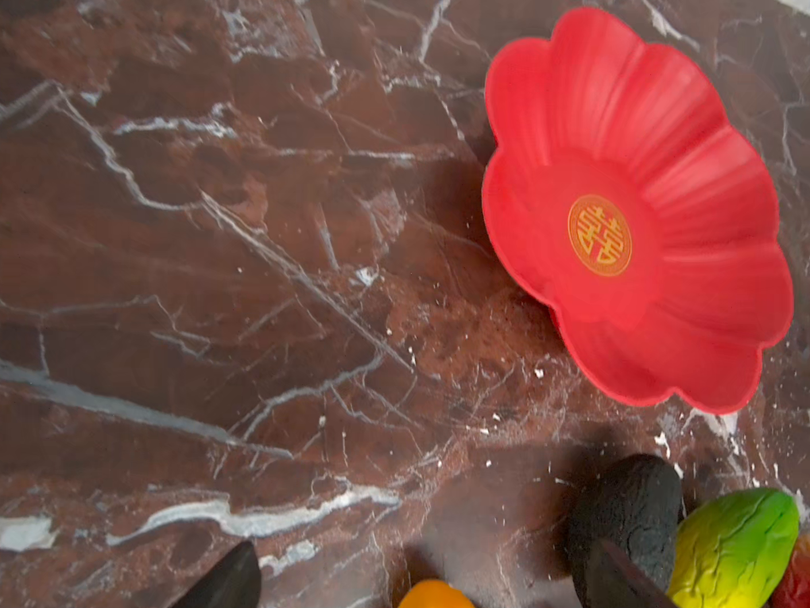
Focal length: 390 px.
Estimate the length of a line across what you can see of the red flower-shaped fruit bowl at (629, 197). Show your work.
Actual size ≈ 24.5 cm
Edge pixels: (518, 40), (752, 394)
Size in pixels = √((752 − 518)² + (394 − 40)²) = 424 px
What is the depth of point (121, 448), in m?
0.170
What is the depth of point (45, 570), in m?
0.154
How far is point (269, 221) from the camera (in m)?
0.210
